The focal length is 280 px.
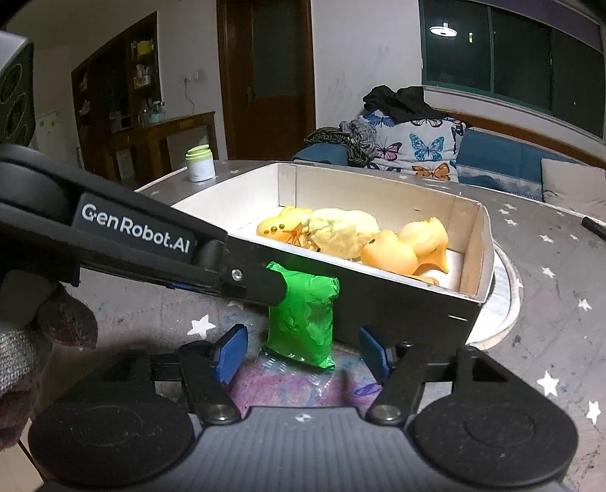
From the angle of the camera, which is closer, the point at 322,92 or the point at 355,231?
the point at 355,231

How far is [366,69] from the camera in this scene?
1606 mm

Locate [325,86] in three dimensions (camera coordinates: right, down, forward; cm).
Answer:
(16.7, -130.3, 178.3)

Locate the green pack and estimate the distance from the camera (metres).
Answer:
(303, 318), 0.165 metres

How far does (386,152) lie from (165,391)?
161.7 cm

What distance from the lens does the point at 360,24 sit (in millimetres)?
1422

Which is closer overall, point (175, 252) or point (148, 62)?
point (175, 252)

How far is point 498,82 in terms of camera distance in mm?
1666

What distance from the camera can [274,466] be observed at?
41mm

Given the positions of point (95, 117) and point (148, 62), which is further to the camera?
point (95, 117)

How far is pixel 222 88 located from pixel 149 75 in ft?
3.939

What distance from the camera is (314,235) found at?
24.6 centimetres

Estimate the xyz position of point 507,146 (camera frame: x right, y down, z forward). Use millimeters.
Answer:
(1341, -759, 1363)

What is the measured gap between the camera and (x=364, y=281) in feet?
0.527

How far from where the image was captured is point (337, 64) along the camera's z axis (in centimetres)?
165.7

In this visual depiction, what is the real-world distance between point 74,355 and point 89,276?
141mm

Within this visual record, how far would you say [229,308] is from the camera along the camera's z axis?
0.241 m

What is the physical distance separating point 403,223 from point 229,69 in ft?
7.881
